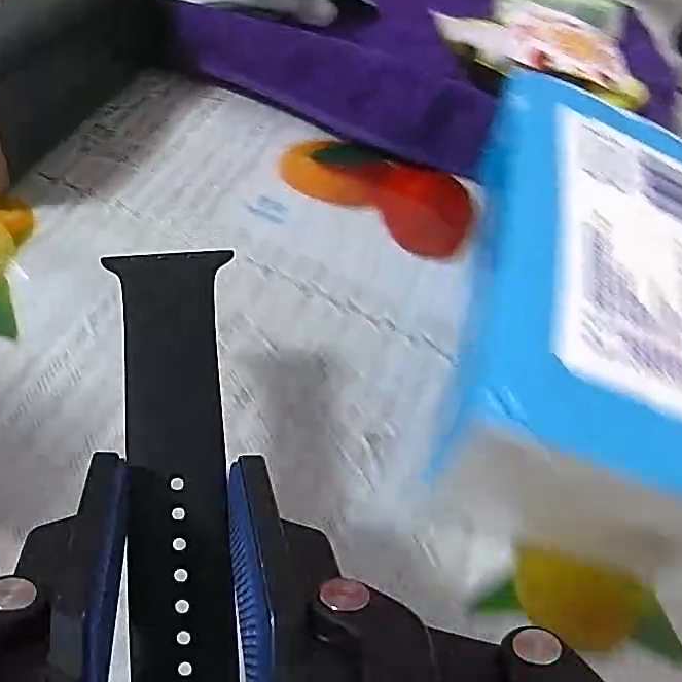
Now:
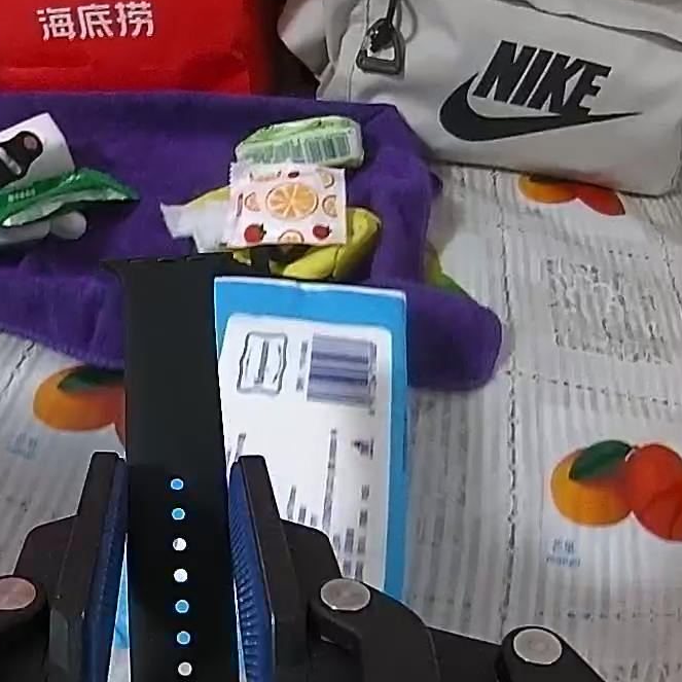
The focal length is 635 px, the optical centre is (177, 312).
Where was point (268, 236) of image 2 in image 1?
[556, 64]
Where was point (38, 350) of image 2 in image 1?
[284, 119]
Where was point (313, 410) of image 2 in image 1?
[656, 216]
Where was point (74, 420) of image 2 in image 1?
[333, 193]
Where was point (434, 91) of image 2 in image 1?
[677, 8]
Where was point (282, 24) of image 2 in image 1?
out of view
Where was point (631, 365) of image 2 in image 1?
out of view
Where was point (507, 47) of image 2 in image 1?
out of view
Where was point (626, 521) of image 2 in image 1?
out of view
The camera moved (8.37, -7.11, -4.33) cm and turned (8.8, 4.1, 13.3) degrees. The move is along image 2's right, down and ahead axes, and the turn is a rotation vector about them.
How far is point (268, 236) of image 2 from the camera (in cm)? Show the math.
Same point in image 1: (556, 64)
Lens distortion: too large to triangulate
Depth ≈ 30.6 cm
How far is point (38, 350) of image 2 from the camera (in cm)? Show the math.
Same point in image 1: (284, 119)
Lens distortion: too large to triangulate
Depth ≈ 32.9 cm
